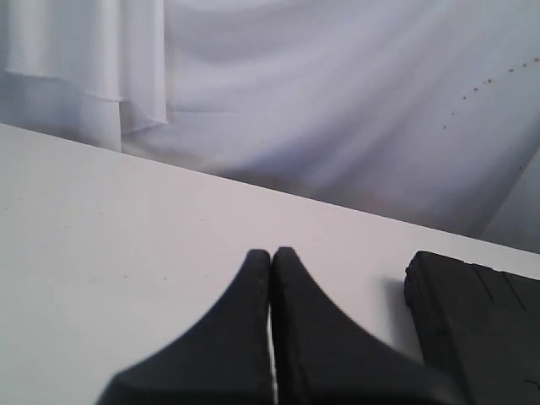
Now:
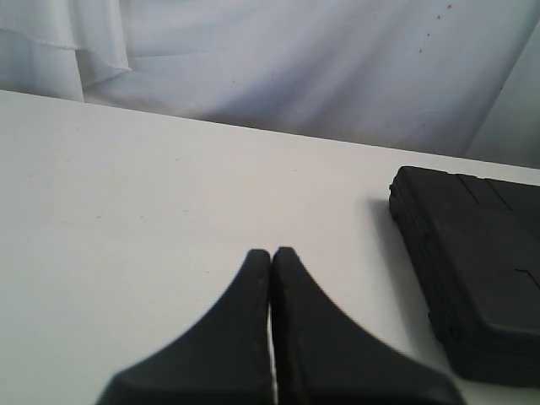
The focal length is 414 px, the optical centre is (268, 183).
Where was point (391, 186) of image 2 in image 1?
[407, 269]
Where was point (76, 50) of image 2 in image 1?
[120, 102]
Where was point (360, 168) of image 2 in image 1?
[378, 242]
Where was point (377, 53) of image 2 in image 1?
[402, 127]
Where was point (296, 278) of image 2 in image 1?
on the gripper
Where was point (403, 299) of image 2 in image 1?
hidden
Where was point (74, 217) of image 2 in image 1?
[103, 274]
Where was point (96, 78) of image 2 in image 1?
[135, 127]
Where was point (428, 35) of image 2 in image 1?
[453, 114]
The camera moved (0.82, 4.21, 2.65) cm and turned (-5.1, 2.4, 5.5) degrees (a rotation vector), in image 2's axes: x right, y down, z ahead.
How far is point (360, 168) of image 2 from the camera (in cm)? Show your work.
In image 1: (378, 242)
Lens distortion: small
Without the rotation = (378, 242) rotated by (5.1, -2.4, -5.5) degrees = (362, 195)
Disparity in y = 195 − 168 = 27 px
Pixels from centre = 195 − 183 = 12 px
Depth = (focal length × move down − pixels from centre × move ahead) / disparity = (414 × 4.21 − 12 × 2.65) / 27 = (1742.94 − 31.8) / 27 = 1711.14 / 27 = 63.4 cm
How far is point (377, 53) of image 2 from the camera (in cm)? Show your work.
In image 1: (402, 127)
Lens distortion: small
Without the rotation = (402, 127) rotated by (5.1, -2.4, -5.5) degrees = (378, 78)
Disparity in y = 78 − 53 = 25 px
Pixels from centre = 78 − 183 = -105 px
Depth = (focal length × move down − pixels from centre × move ahead) / disparity = (414 × 4.21 − (-105) × 2.65) / 25 = (1742.94 − (-278.25)) / 25 = 2021.19 / 25 = 80.8 cm
